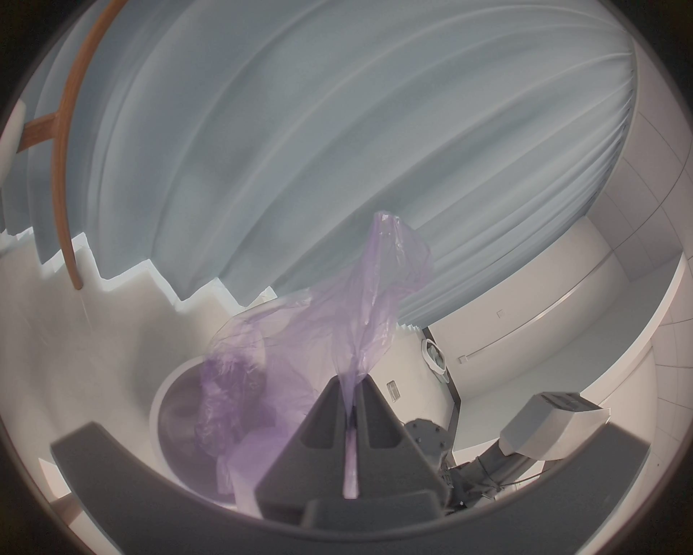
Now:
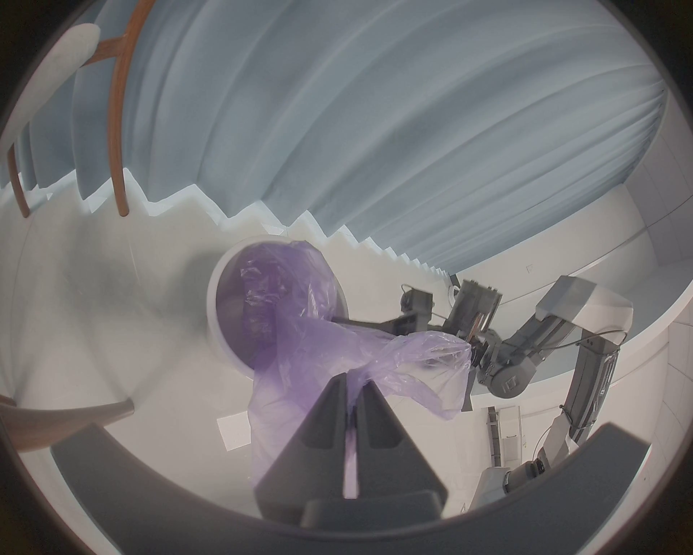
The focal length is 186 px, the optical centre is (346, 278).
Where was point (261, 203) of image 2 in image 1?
[218, 281]
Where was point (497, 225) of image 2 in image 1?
[465, 281]
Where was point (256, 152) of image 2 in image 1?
[204, 242]
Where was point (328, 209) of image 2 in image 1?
[291, 285]
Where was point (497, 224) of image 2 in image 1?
[464, 280]
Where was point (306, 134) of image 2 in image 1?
[262, 218]
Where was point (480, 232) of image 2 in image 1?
[448, 289]
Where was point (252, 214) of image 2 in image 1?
[210, 293]
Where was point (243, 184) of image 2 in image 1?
[195, 270]
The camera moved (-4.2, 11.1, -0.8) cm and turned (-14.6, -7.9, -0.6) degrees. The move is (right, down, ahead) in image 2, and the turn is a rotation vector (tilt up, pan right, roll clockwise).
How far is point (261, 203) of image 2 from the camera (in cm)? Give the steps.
In image 1: (218, 281)
Lens distortion: too large to triangulate
Depth by eye ≈ 55.0 cm
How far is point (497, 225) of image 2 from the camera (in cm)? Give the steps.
In image 1: (465, 281)
Lens distortion: too large to triangulate
Depth by eye ≈ 102.1 cm
